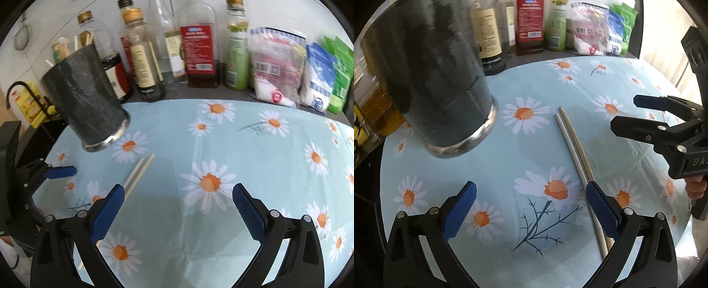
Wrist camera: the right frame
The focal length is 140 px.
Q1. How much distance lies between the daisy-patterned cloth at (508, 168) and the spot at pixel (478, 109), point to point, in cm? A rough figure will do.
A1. around 7 centimeters

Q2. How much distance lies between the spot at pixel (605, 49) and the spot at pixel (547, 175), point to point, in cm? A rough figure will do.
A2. around 42 centimeters

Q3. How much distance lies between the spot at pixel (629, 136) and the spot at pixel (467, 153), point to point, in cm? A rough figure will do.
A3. around 16 centimeters

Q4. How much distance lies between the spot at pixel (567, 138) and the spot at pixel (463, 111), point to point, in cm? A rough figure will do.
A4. around 11 centimeters

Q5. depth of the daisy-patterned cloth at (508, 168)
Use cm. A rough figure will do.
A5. around 13 centimeters

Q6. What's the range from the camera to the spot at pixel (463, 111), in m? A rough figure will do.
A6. around 0.11 meters

